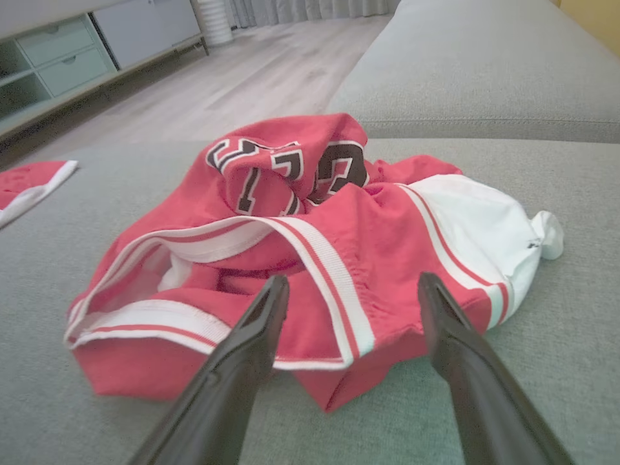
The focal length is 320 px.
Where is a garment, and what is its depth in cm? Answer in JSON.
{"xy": [334, 246], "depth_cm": 15.5}
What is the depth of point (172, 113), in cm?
169.9
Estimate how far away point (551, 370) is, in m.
0.161
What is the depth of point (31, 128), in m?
1.875
